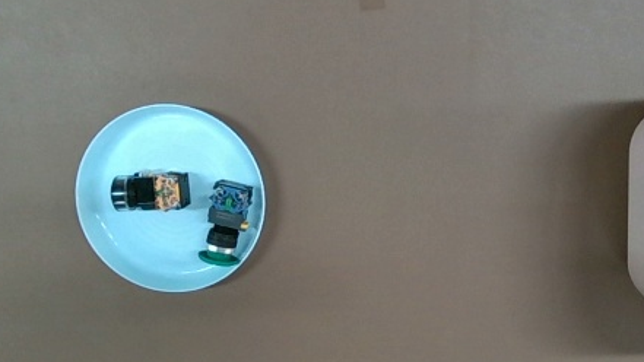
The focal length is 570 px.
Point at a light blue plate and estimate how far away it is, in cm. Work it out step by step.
Location: (151, 247)
Opposite edges: (76, 197), (265, 197)
Size in pixels = 265 − 76 = 189 px
Actual size ≈ 18.3 cm
Distance = focal length × actual size / size in pixels = 570 × 18.3 / 189 = 55.2 cm
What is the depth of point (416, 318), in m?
0.57
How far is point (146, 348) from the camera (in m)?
0.58
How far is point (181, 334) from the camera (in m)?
0.58
